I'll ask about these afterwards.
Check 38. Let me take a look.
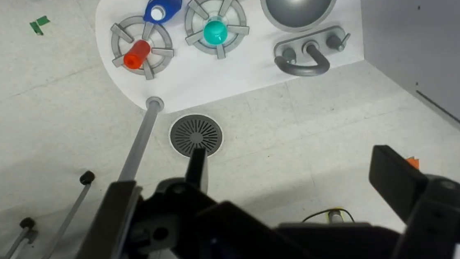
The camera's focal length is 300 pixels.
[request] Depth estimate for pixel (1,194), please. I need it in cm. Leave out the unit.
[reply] 141.8
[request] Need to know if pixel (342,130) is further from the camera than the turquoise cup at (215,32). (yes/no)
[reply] yes
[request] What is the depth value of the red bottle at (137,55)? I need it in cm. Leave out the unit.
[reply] 57.5
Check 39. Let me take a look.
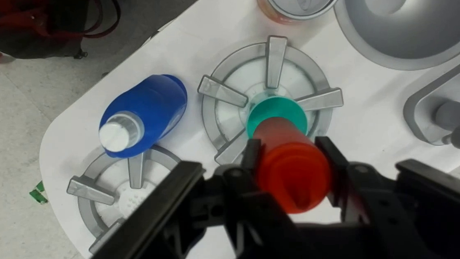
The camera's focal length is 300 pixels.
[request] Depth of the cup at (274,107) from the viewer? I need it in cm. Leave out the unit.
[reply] 22.8
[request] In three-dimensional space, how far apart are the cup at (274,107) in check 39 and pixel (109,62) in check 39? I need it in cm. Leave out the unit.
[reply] 62.9
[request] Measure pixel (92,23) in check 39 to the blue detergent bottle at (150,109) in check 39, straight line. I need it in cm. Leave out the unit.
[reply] 43.6
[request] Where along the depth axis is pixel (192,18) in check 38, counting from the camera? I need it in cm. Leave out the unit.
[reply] 63.3
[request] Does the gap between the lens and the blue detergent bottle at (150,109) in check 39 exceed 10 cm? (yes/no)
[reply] yes
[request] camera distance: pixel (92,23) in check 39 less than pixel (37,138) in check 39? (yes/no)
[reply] yes
